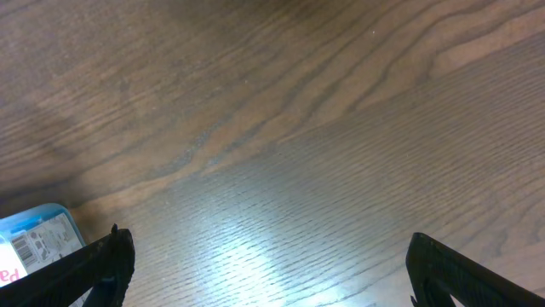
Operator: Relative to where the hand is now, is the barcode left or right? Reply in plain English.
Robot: Left, as far as I can tell.
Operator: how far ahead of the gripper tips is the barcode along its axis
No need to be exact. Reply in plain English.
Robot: I'd say 9 cm.
